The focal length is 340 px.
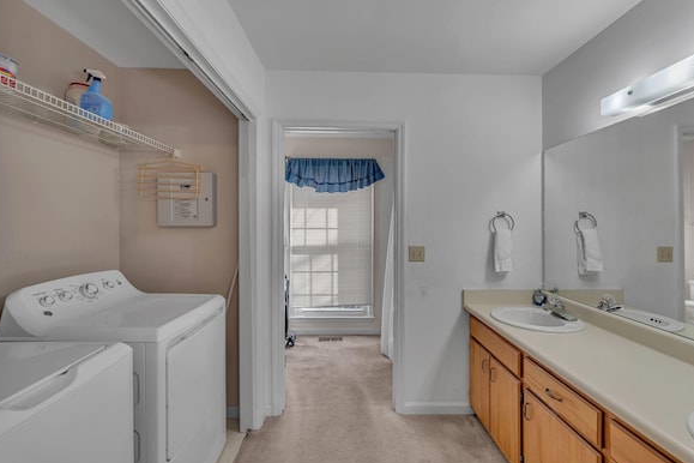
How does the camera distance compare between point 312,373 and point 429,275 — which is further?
point 312,373

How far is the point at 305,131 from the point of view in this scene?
2.50 m

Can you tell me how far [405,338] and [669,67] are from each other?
1.98 meters

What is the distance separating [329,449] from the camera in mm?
2009

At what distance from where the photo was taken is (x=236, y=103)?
6.24ft

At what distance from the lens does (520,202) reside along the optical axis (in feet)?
7.96

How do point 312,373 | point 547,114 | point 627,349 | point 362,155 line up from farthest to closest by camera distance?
1. point 362,155
2. point 312,373
3. point 547,114
4. point 627,349

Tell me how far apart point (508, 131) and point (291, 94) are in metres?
1.53

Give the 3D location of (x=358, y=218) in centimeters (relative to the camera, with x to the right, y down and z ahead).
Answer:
(14, -14, 401)

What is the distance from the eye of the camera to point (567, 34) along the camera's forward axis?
76.5 inches

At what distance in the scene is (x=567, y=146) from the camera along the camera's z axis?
2175mm

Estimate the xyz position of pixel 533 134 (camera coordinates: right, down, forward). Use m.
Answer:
(1.31, -0.68, 2.43)

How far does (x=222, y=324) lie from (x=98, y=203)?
1049 mm

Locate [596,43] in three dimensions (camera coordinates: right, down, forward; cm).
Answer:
(140, -106, 196)

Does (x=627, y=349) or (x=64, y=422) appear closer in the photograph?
(x=64, y=422)

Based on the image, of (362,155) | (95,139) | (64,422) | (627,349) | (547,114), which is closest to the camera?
(64,422)

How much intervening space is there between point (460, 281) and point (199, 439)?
1818 mm

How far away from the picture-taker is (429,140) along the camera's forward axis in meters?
2.41

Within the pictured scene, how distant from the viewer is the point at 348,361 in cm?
328

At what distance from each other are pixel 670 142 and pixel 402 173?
1.36 meters

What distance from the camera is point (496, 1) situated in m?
1.68

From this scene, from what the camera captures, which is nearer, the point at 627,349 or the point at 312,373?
the point at 627,349

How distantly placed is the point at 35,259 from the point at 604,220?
2.93 m
